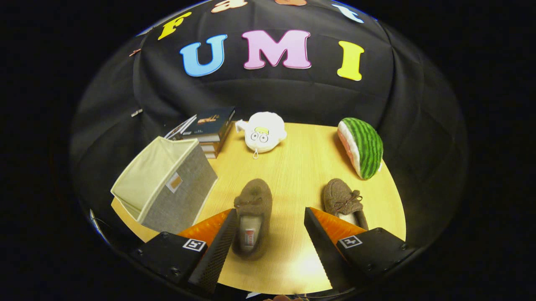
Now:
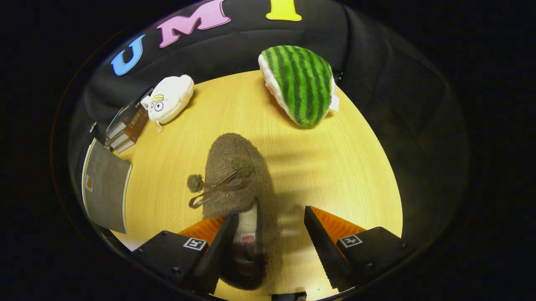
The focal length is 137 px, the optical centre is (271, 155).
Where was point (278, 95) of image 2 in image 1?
[357, 160]
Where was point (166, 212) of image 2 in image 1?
[275, 222]
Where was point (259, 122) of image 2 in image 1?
[340, 172]
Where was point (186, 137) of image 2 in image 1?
[287, 171]
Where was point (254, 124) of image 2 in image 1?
[338, 173]
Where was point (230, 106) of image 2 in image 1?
[317, 156]
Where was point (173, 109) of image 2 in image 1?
[271, 143]
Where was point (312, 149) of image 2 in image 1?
[368, 191]
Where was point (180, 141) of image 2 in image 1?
[281, 172]
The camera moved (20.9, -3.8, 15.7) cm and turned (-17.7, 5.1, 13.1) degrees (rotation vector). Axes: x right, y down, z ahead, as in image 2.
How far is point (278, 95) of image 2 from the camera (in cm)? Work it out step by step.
Same point in image 1: (357, 160)
Lens distortion: too large to triangulate
Depth by eye: about 20.1 cm
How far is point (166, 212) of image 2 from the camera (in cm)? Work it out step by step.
Same point in image 1: (275, 222)
Lens distortion: too large to triangulate
Depth by eye: about 18.0 cm
